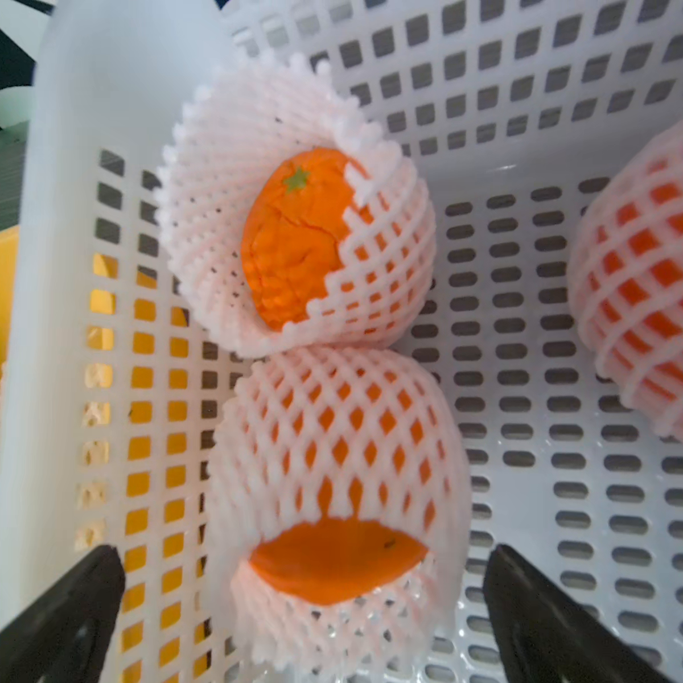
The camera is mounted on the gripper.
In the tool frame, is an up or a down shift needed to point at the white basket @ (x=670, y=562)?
down
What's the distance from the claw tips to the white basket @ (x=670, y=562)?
0.123 meters
